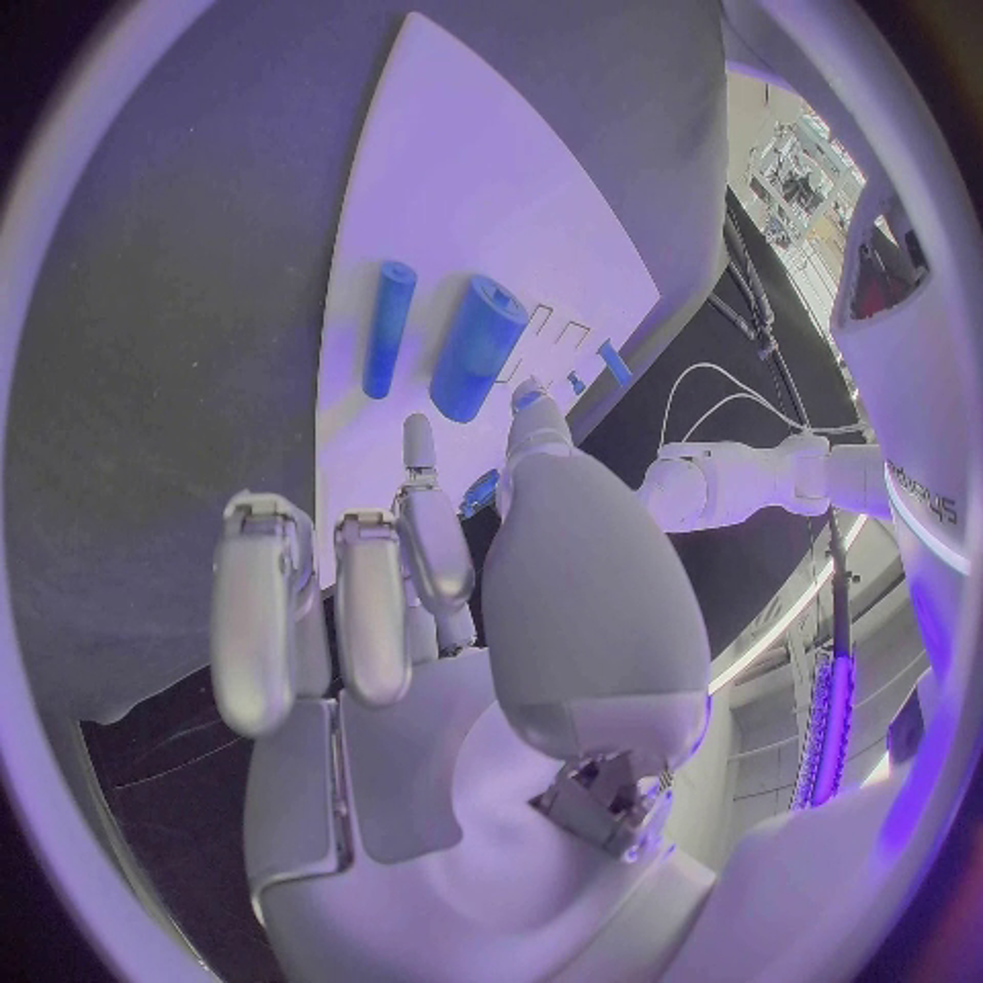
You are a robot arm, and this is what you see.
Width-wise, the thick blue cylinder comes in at 1.3 inches.
